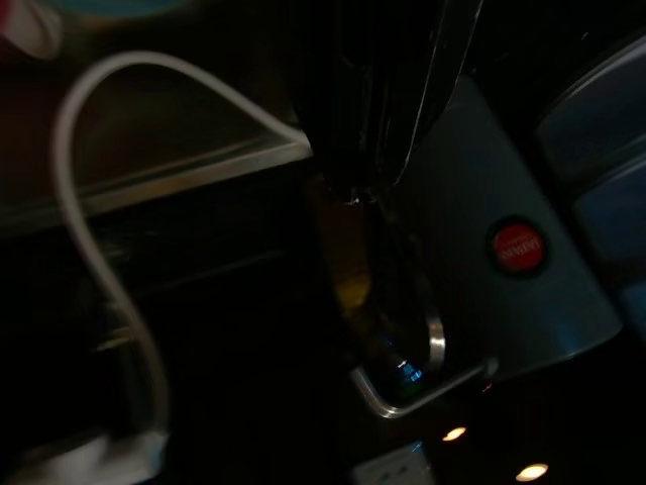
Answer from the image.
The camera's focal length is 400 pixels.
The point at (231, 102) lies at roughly 40.6 cm from the camera.
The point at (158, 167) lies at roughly 41.4 cm from the camera.
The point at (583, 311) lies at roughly 30.2 cm from the camera.
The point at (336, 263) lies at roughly 45.1 cm from the camera.
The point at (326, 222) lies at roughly 46.0 cm from the camera.
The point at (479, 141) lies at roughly 34.1 cm from the camera.
